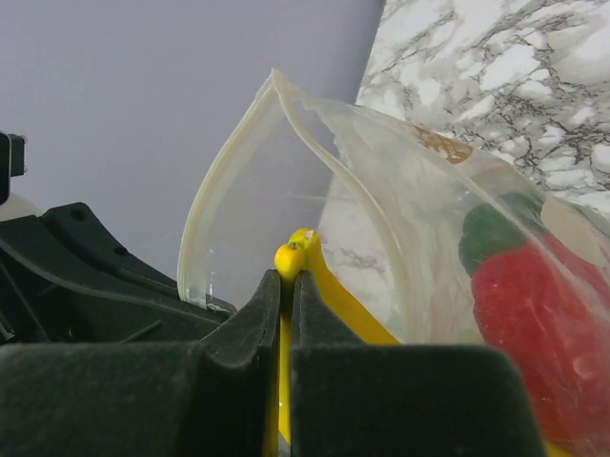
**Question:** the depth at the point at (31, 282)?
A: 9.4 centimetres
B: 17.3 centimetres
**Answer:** B

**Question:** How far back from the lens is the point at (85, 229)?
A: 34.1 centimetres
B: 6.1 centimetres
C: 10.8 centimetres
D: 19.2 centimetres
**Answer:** D

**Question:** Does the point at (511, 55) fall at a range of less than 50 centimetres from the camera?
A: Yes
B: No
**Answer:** A

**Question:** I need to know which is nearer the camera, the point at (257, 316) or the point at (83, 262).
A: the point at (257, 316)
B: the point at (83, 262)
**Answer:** A

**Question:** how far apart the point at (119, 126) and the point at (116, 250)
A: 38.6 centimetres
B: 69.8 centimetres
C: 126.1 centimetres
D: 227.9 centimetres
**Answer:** A

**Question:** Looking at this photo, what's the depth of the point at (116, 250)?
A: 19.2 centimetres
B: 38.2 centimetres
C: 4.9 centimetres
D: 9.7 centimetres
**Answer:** A

